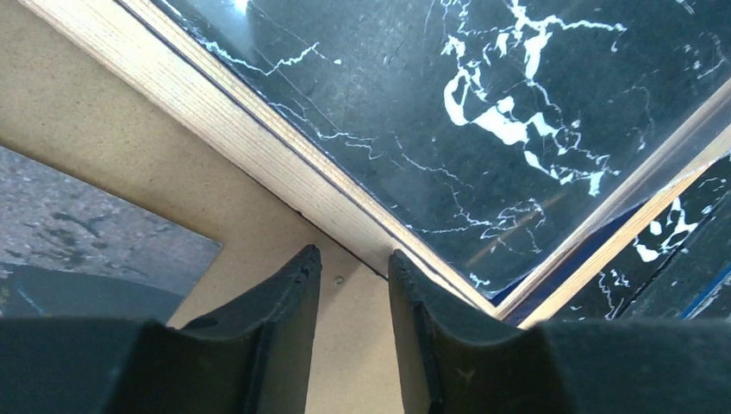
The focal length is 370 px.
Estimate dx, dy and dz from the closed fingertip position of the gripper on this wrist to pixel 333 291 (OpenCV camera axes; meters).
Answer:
(-0.009, 0.018, 0.018)

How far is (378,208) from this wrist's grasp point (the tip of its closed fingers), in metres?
0.023

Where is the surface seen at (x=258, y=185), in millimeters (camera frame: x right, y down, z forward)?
(-37, -9, 137)

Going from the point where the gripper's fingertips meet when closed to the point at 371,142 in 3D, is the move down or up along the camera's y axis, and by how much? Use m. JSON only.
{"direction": "up", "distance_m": 0.045}

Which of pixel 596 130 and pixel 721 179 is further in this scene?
pixel 721 179

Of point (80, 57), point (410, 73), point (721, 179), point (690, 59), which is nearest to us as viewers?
point (80, 57)

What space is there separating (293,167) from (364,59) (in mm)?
47

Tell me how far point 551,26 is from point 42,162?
0.191m

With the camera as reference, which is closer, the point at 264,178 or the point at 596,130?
the point at 264,178

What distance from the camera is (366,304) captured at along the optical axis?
0.177 metres

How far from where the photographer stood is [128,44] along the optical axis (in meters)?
0.101

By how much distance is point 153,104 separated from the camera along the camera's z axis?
0.116 m

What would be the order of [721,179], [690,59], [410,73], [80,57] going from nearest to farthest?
1. [80,57]
2. [410,73]
3. [690,59]
4. [721,179]

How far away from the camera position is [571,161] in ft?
0.607

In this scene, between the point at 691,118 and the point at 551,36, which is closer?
the point at 551,36

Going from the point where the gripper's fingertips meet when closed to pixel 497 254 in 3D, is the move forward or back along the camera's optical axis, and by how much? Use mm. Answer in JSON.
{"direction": "forward", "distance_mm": 46}

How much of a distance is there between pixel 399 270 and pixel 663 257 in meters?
0.232

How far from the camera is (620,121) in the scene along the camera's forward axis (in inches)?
7.24

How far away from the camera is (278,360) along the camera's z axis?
0.073m

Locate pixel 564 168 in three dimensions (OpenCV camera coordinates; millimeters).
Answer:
(103, -21, 185)

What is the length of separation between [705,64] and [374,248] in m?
0.192

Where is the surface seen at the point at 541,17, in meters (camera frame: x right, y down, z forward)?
(0.074, -0.078, 0.149)

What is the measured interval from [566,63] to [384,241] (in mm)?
111

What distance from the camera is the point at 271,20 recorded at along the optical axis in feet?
0.396

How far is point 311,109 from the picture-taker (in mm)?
136

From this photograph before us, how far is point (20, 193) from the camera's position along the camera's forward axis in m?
0.112

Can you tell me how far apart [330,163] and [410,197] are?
41 millimetres
